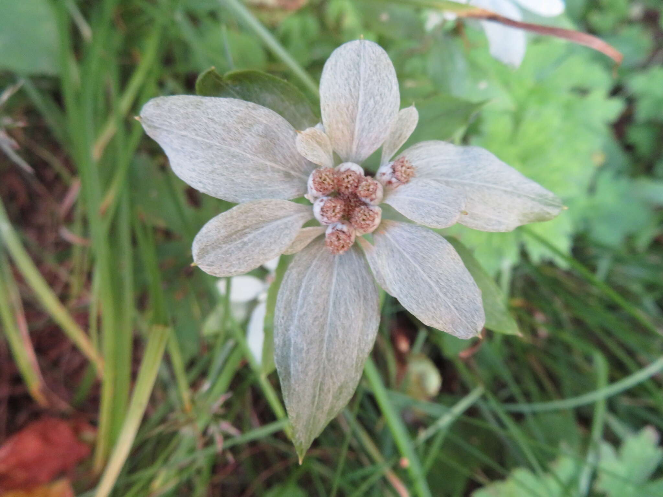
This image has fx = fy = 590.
What distance is point (208, 260) from the camera at? -> In this image, the depth of point (208, 260) is roughly 8 cm.
Can you tell how far the green leaf near (259, 94) is from the camera? -> The camera's distance to the green leaf near (259, 94) comes out to 9 cm.
i need the depth for the fuzzy flower center near (344, 203) -> The depth of the fuzzy flower center near (344, 203) is 9 cm.
Report the depth value at the edelweiss flower near (342, 215). -> The edelweiss flower near (342, 215) has a depth from the camera of 9 cm.
Can you tell how far point (342, 223) is from the camera? -> Point (342, 223) is at a depth of 9 cm.
What's the range from the camera to point (365, 124)? -> Seen from the camera, point (365, 124) lies at a depth of 9 cm.
